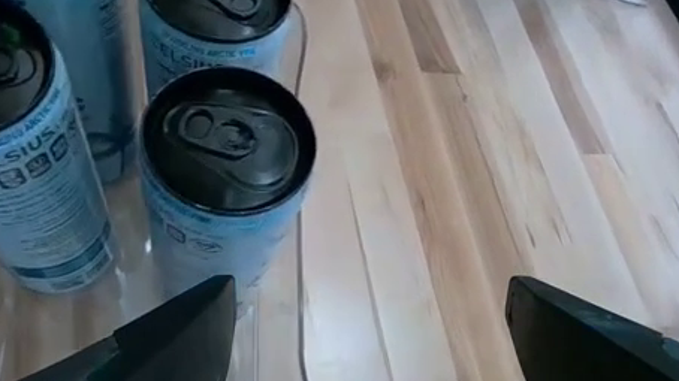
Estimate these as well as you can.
Quick one: depth of pixel <660, 241>? (Unit: centimeters) Round it.
=> Measured from the camera, pixel <660, 241> is 41 cm away.
Would pixel <552, 5> be more than 80 cm from the camera in this shot? Write 1 for yes and 0 for no.
=> 0
What depth does the camera see pixel <474, 299> at? (Unit: centimeters) Round it.
=> From the lens, pixel <474, 299> is about 33 cm away.
From the camera's point of view, is pixel <32, 106> more than 6 cm away? Write 1 for yes and 0 for no.
=> 1
